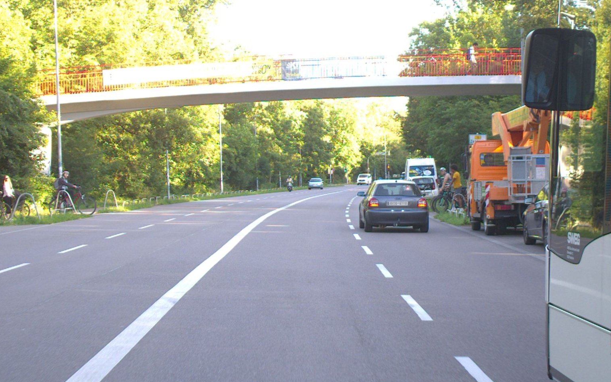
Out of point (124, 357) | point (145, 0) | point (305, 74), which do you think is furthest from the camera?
point (145, 0)

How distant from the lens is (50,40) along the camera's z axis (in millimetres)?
73472

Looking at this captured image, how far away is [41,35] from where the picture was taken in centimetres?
7091

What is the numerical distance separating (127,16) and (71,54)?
514 cm

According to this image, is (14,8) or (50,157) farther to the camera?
(14,8)

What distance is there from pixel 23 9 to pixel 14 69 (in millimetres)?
18411

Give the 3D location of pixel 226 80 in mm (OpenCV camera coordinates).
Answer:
(-3698, -5171, 64509)

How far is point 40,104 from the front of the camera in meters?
56.8

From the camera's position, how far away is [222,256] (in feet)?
81.0

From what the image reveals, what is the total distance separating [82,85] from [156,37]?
6566 mm

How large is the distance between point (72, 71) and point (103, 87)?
9171 mm

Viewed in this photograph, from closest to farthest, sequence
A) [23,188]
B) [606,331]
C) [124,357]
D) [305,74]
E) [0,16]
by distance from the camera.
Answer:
[606,331] < [124,357] < [23,188] < [305,74] < [0,16]

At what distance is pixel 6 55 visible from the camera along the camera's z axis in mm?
58509

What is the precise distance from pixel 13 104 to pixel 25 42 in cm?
351

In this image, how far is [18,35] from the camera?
69326 millimetres

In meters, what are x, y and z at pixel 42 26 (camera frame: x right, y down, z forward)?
(-13.72, -8.51, 71.39)

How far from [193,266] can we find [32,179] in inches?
1446

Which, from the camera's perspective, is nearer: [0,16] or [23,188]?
[23,188]

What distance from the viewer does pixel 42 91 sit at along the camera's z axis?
5877 centimetres

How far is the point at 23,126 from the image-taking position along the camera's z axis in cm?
5668

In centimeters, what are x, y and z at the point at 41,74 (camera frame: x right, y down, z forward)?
(-1170, -515, 6072)

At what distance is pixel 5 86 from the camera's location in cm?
5702
